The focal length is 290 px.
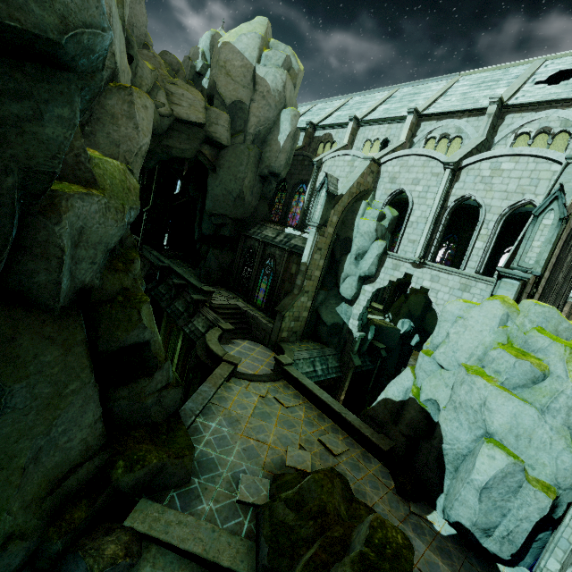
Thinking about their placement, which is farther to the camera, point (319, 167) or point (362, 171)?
point (319, 167)

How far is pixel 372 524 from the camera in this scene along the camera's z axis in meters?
6.11

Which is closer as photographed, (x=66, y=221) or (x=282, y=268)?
(x=66, y=221)

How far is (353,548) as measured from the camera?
606 cm

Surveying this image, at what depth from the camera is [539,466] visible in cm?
882

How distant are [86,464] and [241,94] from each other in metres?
26.6

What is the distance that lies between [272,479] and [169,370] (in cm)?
533

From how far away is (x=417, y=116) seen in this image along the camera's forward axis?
23.4 m

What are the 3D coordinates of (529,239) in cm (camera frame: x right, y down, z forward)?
(983, -186, 1155)

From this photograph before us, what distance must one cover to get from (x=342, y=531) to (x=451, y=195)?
61.2 ft

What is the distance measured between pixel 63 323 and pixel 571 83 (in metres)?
29.5

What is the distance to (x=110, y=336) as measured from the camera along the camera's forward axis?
8.33 metres

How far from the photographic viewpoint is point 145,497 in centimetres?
838

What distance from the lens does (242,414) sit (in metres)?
13.2

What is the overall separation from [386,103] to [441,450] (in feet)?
99.8

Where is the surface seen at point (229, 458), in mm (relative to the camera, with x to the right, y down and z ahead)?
(-2098, 6392, 10570)

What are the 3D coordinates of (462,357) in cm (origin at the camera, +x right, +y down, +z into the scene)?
(730, 294, 1184)

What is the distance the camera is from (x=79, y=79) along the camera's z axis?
209 inches

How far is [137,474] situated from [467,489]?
1017 centimetres

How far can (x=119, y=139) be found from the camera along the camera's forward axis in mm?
10797

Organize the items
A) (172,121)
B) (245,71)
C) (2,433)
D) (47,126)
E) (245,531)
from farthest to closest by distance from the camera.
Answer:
(245,71) → (172,121) → (245,531) → (2,433) → (47,126)

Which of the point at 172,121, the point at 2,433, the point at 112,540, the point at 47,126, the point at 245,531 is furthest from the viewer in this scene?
the point at 172,121

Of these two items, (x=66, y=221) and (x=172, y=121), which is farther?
(x=172, y=121)
